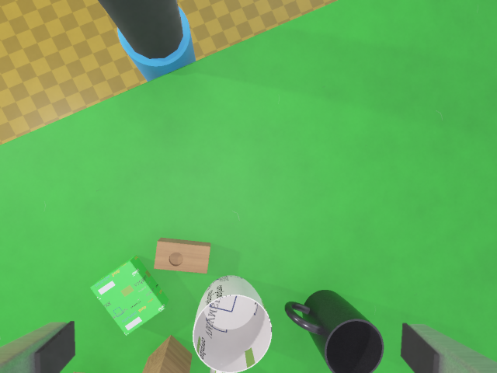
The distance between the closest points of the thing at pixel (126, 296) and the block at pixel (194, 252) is 0.016 metres.
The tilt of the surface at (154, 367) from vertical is 0°.
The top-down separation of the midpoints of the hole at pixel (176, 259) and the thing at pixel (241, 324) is 0.098 metres.
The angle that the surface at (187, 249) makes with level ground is 1°.
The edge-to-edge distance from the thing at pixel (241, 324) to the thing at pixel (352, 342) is 0.025 metres.
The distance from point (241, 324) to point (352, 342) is 0.151 metres.
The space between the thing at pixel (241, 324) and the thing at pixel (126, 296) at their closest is 0.042 metres.
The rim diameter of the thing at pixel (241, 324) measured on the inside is 0.086 metres.
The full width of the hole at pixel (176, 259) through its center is 0.018 metres.
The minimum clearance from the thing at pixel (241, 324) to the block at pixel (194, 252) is 0.016 metres.
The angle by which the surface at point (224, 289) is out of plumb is 2°.
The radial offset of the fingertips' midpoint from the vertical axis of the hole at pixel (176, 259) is 0.080 metres.
